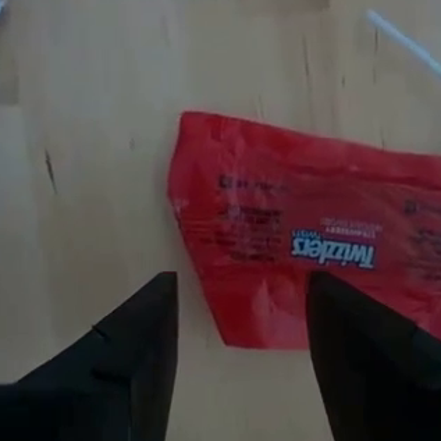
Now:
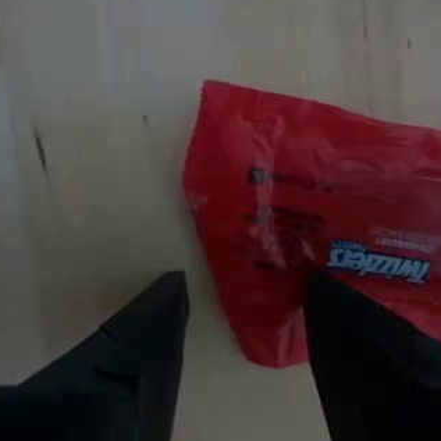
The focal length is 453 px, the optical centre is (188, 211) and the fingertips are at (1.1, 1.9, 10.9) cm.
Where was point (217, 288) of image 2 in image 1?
[198, 278]
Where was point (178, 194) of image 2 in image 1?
[162, 201]
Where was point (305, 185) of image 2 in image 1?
[265, 188]
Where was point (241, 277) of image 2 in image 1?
[218, 267]
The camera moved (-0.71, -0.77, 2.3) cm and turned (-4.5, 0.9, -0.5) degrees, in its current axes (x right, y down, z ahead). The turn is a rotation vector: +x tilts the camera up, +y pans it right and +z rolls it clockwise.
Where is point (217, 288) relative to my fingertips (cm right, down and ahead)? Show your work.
Match in image 1: (198, 278)
Lens distortion: small
Without the rotation = (198, 278) rotated by (4.5, -0.9, 0.5) degrees = (190, 242)
Shift in y = 242 - 288 = -46 px
Pixels from centre = 242 - 211 = 31 px
Depth = (focal length · move down - pixels from centre · move ahead) / shift = (453 · (-0.77) - 31 · 2.3) / (-46) = (-348.81 - 71.3) / (-46) = -420.11 / (-46) = 9.1 cm
Right of the camera = (x - centre x) · depth / focal length = (217 - 188) · 9.1 / 453 = 0.6 cm
Down from the camera = (y - centre y) · depth / focal length = (288 - 211) · 9.1 / 453 = 1.5 cm
Offset = (right, down, depth) - fingertips = (0.6, 1.5, 9.1) - (1.1, 1.9, 10.9) = (-0.5, -0.4, -1.8) cm
Between the fingers? yes
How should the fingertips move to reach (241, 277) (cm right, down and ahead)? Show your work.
Match in image 1: (218, 267)
Lens distortion: small
Without the rotation = (218, 267) rotated by (4.5, -0.9, 0.5) degrees = (210, 231)
Shift in y = 231 - 277 = -46 px
Pixels from centre = 231 - 211 = 20 px
Depth = (focal length · move down - pixels from centre · move ahead) / shift = (453 · (-0.77) - 20 · 2.3) / (-46) = (-348.81 - 46) / (-46) = -394.81 / (-46) = 8.6 cm
Right of the camera = (x - centre x) · depth / focal length = (241 - 188) · 8.6 / 453 = 1.0 cm
Down from the camera = (y - centre y) · depth / focal length = (277 - 211) · 8.6 / 453 = 1.3 cm
Offset = (right, down, depth) - fingertips = (1.0, 1.3, 8.6) - (1.1, 1.9, 10.9) = (-0.1, -0.6, -2.3) cm
Between the fingers? maybe
